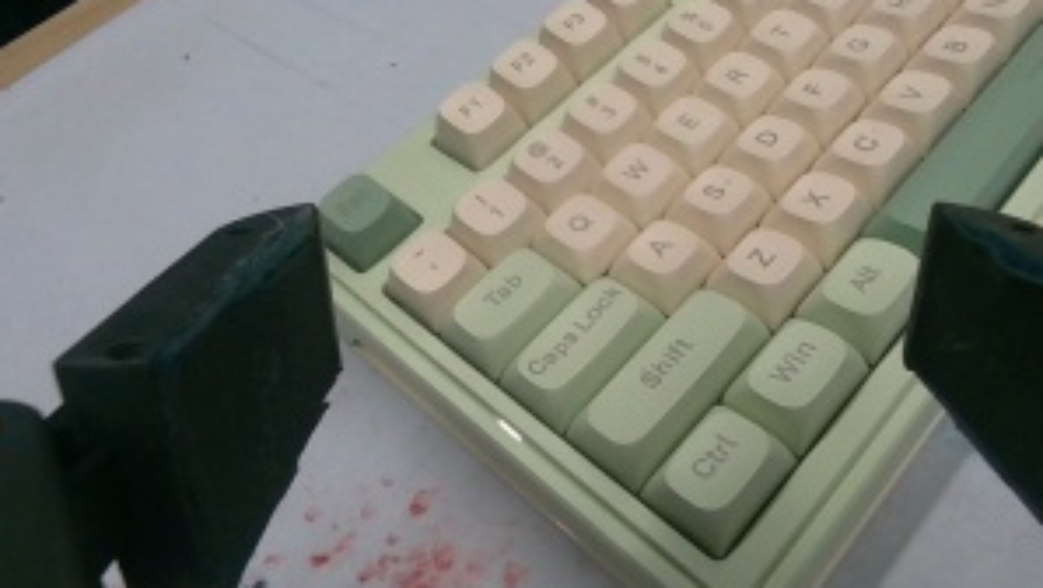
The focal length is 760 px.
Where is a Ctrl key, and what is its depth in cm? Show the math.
Position in the image: (715, 481)
Opposite edges: (680, 526), (761, 429)
Size in the image = √((761 - 680)² + (526 - 429)²) = 126 px
Real size ≈ 2.2 cm
Depth = focal length · real size / size in the image = 760 · 2.2 / 126 = 13.3 cm
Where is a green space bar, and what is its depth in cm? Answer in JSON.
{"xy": [974, 166], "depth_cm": 15.6}
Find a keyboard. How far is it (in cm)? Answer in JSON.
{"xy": [869, 47], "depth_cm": 18.1}
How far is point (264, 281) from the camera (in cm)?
8.5
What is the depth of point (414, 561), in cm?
16.2
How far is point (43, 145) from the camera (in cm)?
30.1
